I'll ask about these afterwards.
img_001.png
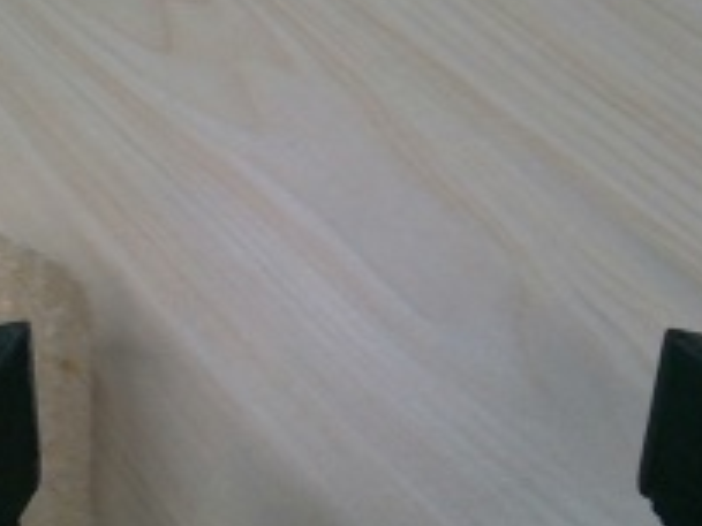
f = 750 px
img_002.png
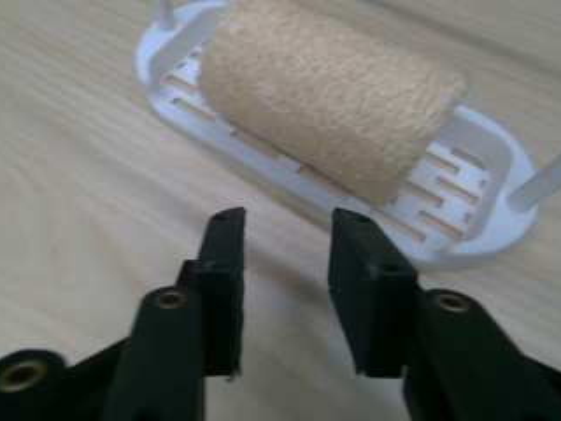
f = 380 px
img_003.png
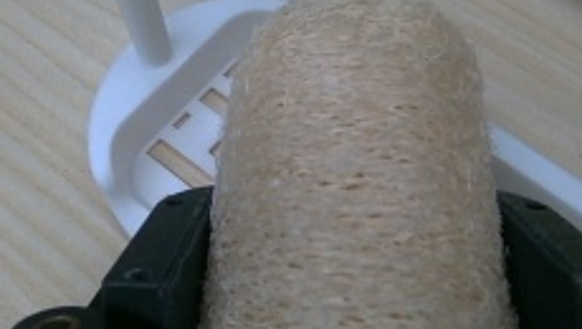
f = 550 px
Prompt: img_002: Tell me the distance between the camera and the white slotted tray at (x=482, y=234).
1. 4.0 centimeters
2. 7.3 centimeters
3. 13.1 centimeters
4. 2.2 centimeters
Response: 3

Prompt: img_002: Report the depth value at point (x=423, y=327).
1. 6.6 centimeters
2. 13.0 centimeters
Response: 1

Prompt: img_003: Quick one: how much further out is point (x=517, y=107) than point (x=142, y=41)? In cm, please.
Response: 2.3 centimeters

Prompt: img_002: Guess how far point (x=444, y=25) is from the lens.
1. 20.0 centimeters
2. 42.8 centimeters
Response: 1

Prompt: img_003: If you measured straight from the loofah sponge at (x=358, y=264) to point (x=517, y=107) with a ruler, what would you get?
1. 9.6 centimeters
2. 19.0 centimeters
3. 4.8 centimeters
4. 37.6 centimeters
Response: 1

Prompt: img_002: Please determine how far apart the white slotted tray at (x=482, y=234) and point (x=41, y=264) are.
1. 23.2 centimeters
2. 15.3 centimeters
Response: 2

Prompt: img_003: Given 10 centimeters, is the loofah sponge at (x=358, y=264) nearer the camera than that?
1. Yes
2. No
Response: 1

